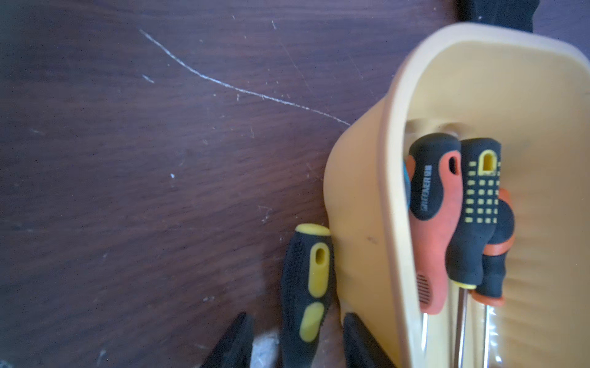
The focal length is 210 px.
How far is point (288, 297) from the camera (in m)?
0.095
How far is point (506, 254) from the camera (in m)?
0.161
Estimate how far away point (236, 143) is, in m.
0.107
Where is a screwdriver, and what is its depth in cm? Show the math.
Location: (433, 161)
Edge pixels: (432, 133), (439, 311)
Apparent size = √((439 − 432)² + (311 − 133)²) = 178 px
Physical size ≈ 10.1 cm
Distance from the camera = focal length × physical size ÷ apparent size = 210 × 10.1 ÷ 178 = 11.9 cm
